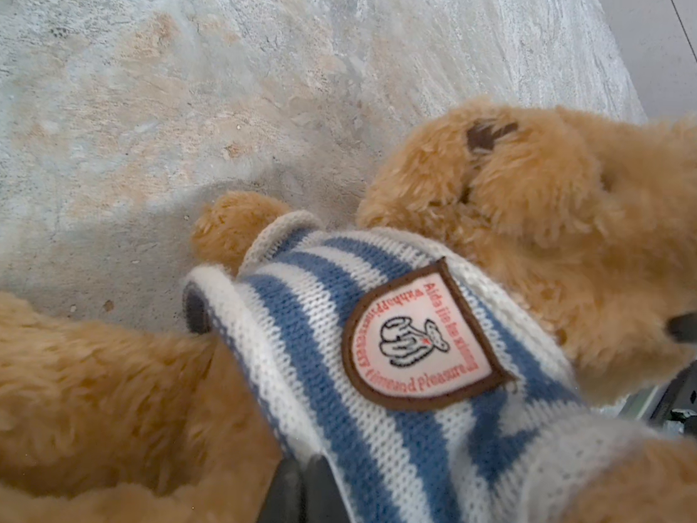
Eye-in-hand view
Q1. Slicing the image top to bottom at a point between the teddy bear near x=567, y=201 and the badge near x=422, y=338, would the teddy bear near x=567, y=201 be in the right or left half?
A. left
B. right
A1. B

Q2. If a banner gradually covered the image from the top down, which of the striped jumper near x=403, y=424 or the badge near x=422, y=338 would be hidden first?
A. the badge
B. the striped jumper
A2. A

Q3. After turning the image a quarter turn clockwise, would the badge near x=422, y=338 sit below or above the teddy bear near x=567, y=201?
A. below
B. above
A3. B

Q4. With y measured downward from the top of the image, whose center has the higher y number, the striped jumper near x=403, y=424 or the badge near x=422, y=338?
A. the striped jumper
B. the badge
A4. A

